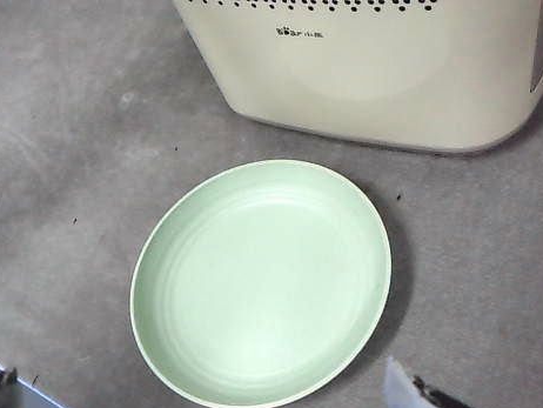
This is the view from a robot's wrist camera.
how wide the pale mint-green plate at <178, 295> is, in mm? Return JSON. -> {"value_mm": 199}
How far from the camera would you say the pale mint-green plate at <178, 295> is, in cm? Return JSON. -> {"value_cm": 42.7}
